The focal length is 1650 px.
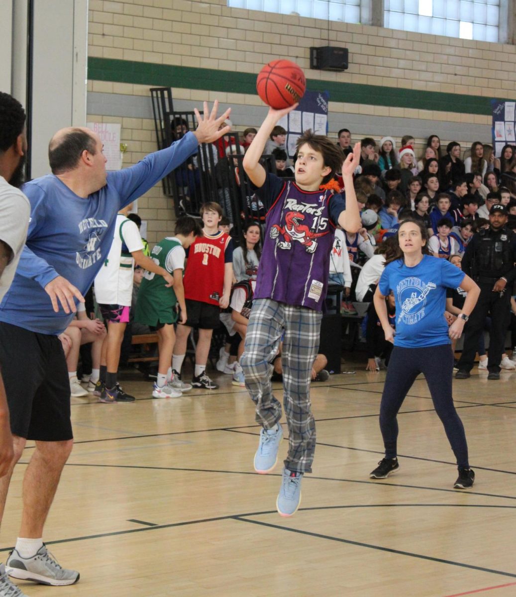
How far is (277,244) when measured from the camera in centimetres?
845

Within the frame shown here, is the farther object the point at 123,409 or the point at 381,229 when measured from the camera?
the point at 381,229

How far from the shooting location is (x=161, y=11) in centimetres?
2536

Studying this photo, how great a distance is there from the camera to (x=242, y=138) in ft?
84.4

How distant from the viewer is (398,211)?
24970 millimetres

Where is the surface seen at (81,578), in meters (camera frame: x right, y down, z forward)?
(-0.76, 1.21, 7.11)

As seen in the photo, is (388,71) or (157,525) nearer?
(157,525)

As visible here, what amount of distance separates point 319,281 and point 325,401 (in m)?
8.90

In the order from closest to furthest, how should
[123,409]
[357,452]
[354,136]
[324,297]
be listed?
[324,297] → [357,452] → [123,409] → [354,136]

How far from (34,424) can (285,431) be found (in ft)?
23.8

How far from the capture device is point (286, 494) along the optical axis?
8481mm

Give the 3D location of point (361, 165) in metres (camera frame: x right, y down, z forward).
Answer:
(1.66, -2.12, 26.44)

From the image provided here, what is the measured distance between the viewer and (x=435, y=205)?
86.9 ft

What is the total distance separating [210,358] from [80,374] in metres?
3.76

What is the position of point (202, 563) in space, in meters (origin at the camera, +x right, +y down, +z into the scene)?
(-0.25, 1.20, 7.52)

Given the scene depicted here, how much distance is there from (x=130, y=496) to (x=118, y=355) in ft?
21.0

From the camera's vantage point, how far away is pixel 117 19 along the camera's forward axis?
2467 cm

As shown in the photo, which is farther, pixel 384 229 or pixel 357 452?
pixel 384 229

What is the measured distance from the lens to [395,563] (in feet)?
24.9

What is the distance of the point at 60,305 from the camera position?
6.60 m

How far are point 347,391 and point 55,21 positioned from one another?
8.24m

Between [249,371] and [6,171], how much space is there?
318cm

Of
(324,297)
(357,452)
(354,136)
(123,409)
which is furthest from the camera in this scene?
(354,136)
